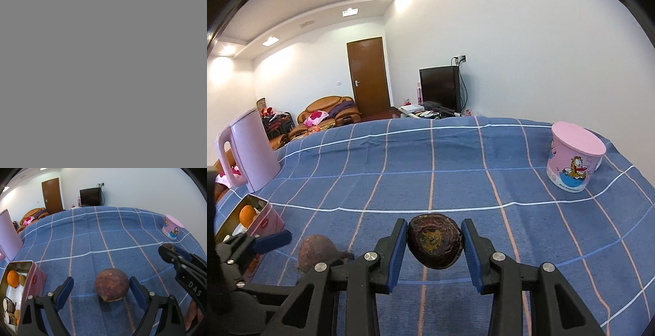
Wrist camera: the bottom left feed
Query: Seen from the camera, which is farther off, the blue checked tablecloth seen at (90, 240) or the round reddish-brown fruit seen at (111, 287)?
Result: blue checked tablecloth
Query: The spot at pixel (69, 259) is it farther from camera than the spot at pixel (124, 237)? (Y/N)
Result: N.
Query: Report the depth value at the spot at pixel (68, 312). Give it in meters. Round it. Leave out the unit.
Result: 0.10
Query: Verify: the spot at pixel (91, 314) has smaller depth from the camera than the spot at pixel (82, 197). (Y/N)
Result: Y.
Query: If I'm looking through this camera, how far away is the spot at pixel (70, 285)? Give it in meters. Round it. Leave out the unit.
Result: 0.10
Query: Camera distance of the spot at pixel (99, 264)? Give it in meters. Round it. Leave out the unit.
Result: 0.16
